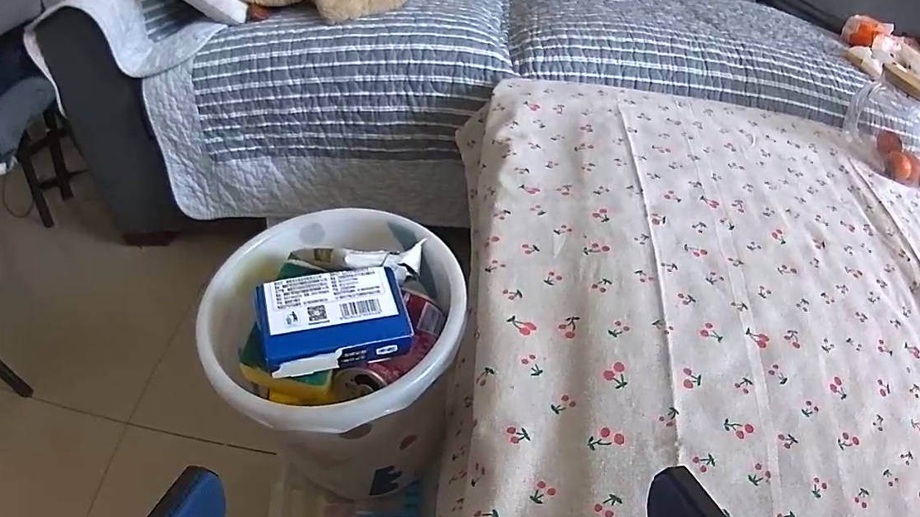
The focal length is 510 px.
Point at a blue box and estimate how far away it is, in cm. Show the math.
Pixel: (319, 321)
Opposite edges: (261, 332), (403, 306)
Size in pixels = sqrt((403 - 261)^2 + (332 - 306)^2) = 144 px
True size: about 8.9 cm
Depth = focal length * true size / size in pixels = 510 * 8.9 / 144 = 31.5 cm
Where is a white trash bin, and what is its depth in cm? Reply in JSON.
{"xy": [374, 445], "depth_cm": 33.7}
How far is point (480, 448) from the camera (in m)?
0.253
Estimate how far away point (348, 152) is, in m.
0.662
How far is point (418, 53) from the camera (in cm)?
56.1
